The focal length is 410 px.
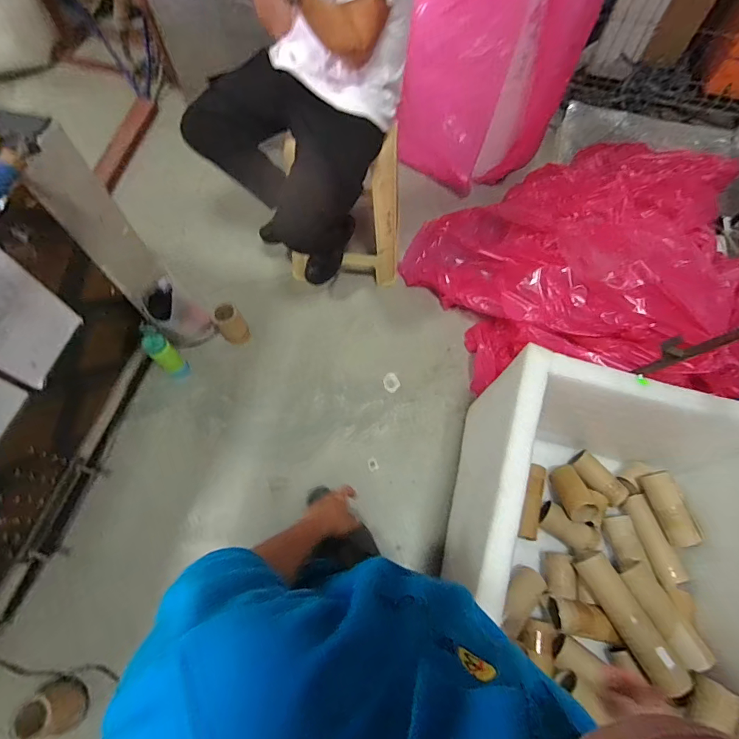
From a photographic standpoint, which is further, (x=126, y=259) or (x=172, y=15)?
(x=172, y=15)

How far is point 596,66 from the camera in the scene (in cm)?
201.2

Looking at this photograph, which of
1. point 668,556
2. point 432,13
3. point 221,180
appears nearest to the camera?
point 668,556

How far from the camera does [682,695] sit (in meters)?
0.913

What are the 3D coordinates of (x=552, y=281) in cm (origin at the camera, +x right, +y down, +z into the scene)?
(62.4, -30.0, 138.8)

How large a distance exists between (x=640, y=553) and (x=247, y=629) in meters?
1.351

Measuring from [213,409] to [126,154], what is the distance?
142.5 cm

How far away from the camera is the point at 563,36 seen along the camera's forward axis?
1.425 m

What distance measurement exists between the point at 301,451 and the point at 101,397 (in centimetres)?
63.8

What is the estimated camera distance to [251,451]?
1.403 m

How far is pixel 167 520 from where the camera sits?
4.356 ft

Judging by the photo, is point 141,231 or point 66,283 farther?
point 141,231

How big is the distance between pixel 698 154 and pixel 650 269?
1.111 metres

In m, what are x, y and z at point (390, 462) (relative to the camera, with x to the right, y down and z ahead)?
(0.071, 0.315, 1.374)

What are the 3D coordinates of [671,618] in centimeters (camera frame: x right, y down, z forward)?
(75.1, 61.8, 101.2)

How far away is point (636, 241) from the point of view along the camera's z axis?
1.286 metres

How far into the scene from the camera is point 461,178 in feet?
5.878

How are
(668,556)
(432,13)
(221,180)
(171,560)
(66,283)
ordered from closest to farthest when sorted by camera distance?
(66,283) → (668,556) → (171,560) → (432,13) → (221,180)

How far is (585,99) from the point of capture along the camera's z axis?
2142 millimetres

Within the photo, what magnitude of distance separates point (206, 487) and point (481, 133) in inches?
66.91

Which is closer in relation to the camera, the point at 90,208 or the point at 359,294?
the point at 90,208

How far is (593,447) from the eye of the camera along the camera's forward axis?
4.103 feet

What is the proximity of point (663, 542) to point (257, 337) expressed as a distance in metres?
1.457
